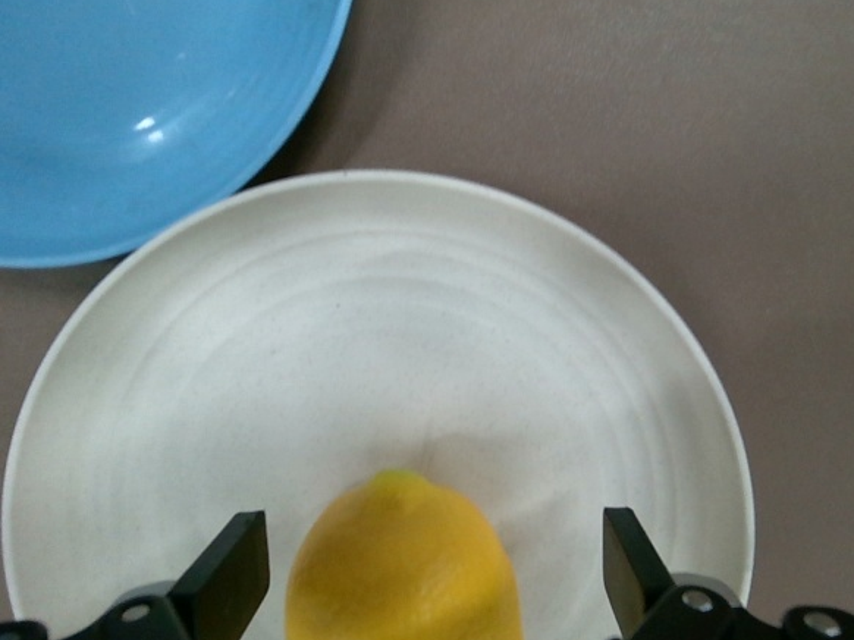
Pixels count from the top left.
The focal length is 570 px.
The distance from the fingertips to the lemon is 23 millimetres.
